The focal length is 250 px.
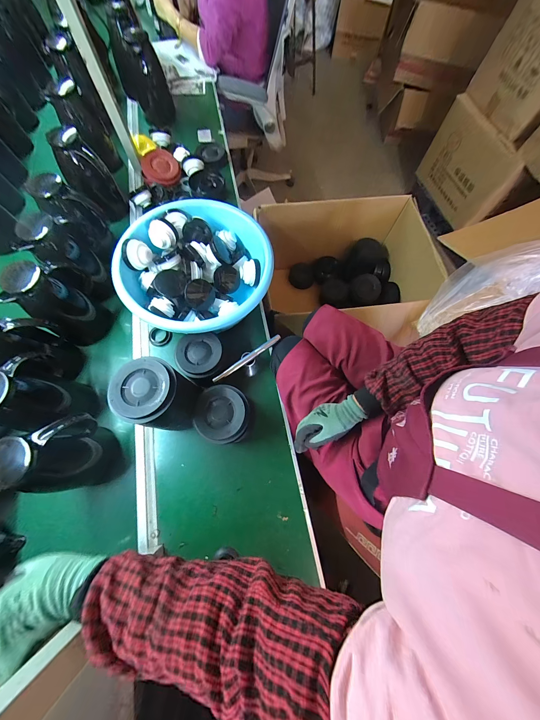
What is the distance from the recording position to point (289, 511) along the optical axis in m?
0.562

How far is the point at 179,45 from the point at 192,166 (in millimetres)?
525

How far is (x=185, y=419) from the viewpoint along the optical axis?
0.593 metres

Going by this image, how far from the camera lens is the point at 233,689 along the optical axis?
0.748ft

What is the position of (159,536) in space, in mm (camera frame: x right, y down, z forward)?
(-239, 379, 526)

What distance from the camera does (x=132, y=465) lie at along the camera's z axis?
59.8 cm

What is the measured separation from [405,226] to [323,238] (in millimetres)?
311

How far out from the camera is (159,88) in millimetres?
749

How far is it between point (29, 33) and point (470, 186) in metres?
1.882

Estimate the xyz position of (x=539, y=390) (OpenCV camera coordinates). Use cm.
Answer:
(21.9, 2.4, 20.4)

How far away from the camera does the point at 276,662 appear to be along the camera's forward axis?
210 mm

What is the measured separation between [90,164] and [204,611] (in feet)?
3.010

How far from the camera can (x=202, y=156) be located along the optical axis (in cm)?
81.6

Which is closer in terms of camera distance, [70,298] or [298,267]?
[70,298]

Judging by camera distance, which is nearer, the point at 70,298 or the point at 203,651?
the point at 203,651

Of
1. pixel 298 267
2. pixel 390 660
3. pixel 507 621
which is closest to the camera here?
pixel 507 621

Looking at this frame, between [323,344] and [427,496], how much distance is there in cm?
41.2

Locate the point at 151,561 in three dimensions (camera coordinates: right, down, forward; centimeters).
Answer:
(-16.1, 27.2, 33.1)

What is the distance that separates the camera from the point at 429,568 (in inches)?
7.53

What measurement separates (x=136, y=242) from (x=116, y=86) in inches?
28.92

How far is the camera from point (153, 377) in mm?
443

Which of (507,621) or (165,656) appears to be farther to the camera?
(165,656)

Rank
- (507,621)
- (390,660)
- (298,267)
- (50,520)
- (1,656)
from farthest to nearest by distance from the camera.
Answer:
(298,267), (50,520), (1,656), (390,660), (507,621)
